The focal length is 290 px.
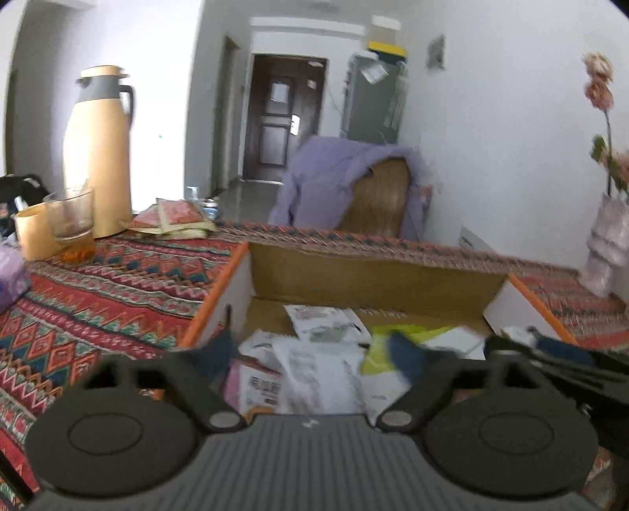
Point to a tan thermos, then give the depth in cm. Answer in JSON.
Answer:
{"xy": [98, 157], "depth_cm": 37.4}

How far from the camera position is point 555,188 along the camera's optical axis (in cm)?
75.1

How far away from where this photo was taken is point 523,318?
0.269 meters

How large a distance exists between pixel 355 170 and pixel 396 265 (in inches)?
31.89

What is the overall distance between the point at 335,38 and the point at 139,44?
116.53 inches

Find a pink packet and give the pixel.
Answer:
(252, 385)

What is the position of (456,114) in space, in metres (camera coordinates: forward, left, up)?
(1.497, -0.892, 0.912)

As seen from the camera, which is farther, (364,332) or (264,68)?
(264,68)

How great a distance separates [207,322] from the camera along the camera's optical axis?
7.43 inches

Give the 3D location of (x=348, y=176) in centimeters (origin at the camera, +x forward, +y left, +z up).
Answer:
(104.6, -13.3, 31.5)

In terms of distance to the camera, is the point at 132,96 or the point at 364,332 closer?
the point at 364,332

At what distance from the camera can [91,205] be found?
0.327m

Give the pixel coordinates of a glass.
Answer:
(73,220)

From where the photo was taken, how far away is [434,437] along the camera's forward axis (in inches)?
1.95

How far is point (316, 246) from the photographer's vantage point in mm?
499

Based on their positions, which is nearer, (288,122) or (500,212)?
(500,212)

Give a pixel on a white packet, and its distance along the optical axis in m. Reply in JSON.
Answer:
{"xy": [326, 326], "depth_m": 0.272}

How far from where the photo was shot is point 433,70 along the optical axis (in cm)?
177.0

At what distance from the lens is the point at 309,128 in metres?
4.234

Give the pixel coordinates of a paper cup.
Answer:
[34, 232]

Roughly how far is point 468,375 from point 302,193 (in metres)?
1.056

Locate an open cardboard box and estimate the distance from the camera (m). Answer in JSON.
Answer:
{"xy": [374, 275], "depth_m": 0.319}

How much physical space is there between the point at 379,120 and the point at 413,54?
79.7 cm
